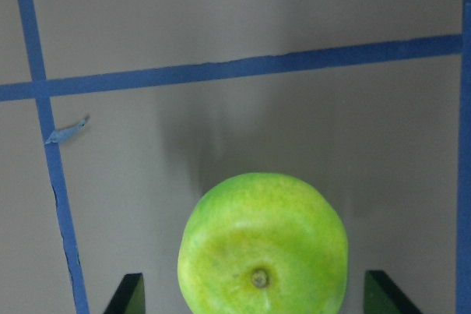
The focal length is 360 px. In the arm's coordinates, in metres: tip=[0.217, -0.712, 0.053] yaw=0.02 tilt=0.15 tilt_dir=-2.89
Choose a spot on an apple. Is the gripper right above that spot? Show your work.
Apple: pixel (262, 267)
Spot straight below the gripper: (252, 279)
Offset right in the image ≈ 0.005 m
Offset up in the image ≈ 0.009 m
Image right, in the arm's axes = (cos(yaw), sin(yaw)) = (cos(0.02), sin(0.02)) = (1.000, 0.020)
Image up, in the arm's axes = (-sin(yaw), cos(yaw)) = (-0.020, 1.000)
Move = offset right × image right + offset up × image up = 0.005 × (1.000, 0.020) + 0.009 × (-0.020, 1.000) = (0.005, 0.009) m
Goal = tip + move = (0.217, -0.712) + (0.005, 0.009) = (0.222, -0.703) m
Length of the move = √(0.005² + 0.009²) = 0.010 m
Lined up (within 0.02 m)? 0.010 < 0.02, so yes
